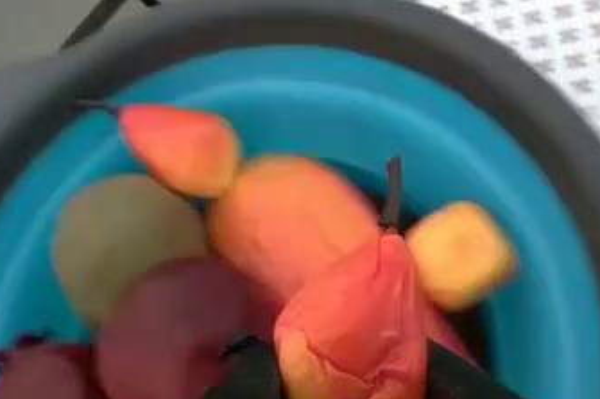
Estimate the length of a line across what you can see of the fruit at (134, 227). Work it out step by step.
Real size ≈ 4.3 cm
Edge pixels: (58, 279), (179, 197)
Size in pixels = sqrt((179 - 58)^2 + (279 - 197)^2) = 146 px
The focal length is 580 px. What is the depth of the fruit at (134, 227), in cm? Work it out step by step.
Distance from the camera = focal length * real size / size in pixels = 580 * 4.3 / 146 = 17.1 cm
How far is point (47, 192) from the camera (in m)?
0.186
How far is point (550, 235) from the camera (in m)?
0.144
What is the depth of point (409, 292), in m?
0.093
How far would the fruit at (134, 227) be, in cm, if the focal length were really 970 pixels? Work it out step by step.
Distance from the camera = focal length * real size / size in pixels = 970 * 4.3 / 146 = 28.6 cm
